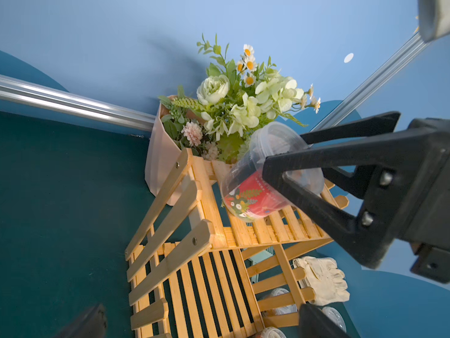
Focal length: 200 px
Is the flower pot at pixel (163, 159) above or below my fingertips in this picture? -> In the picture, the flower pot at pixel (163, 159) is above the fingertips.
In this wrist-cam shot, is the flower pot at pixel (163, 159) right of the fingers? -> no
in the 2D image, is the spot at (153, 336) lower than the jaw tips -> Yes.
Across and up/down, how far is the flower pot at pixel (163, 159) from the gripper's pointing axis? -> To line the gripper up with the flower pot at pixel (163, 159) in its own frame, it should move 0.068 m left and 0.029 m down.
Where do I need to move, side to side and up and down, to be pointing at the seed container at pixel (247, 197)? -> 0.038 m right and 0.010 m up, then it's aligned.
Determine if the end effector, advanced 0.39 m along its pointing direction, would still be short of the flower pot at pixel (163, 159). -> no
